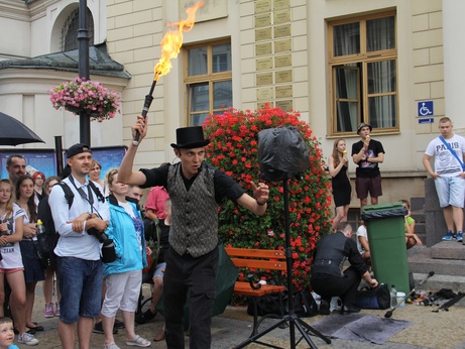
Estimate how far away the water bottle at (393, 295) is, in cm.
762.1
